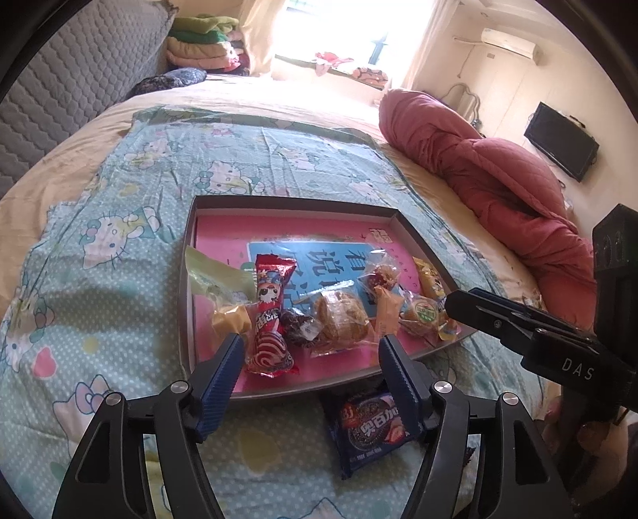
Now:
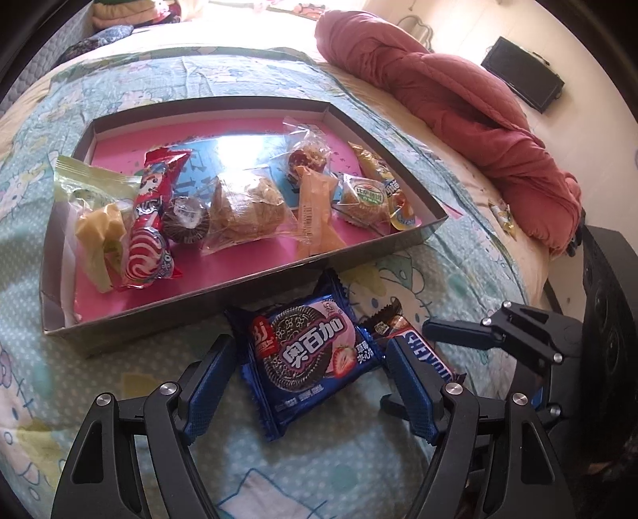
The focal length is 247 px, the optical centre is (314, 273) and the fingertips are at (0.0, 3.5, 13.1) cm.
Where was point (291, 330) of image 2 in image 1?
[368, 413]
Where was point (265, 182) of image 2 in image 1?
[356, 304]
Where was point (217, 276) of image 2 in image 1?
[320, 372]
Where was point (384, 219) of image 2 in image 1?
[433, 331]
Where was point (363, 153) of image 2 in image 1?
[423, 269]
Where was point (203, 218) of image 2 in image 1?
[318, 334]
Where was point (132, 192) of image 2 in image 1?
[244, 287]
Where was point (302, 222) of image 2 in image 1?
[378, 336]
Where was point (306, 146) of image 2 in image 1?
[383, 269]
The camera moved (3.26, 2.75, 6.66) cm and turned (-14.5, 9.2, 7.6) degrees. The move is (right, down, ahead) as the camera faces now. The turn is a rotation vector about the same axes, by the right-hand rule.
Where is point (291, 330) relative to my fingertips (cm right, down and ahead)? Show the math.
Match in image 1: (368, 413)
Lens distortion: too large to triangulate
Estimated depth ≈ 11.3 cm
Right of the camera = (x - centre x) * depth / focal length = (291 - 314) * 11.3 / 247 = -1.1 cm
Down from the camera = (y - centre y) * depth / focal length = (330 - 273) * 11.3 / 247 = 2.6 cm
Offset = (right, down, depth) - fingertips = (-1.1, 2.6, 11.3) - (0.0, 3.5, 13.1) = (-1.1, -0.9, -1.8) cm
Between the fingers? maybe
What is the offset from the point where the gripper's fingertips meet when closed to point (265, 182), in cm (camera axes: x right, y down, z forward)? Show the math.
Match in image 1: (356, 304)
Lens distortion: too large to triangulate
Estimated depth ≈ 14.6 cm
Right of the camera ≈ -3.0 cm
Down from the camera ≈ -5.7 cm
Offset = (right, down, depth) - fingertips = (-3.0, -5.7, 14.6) - (0.0, 3.5, 13.1) = (-3.0, -9.2, 1.5) cm
Between the fingers? no
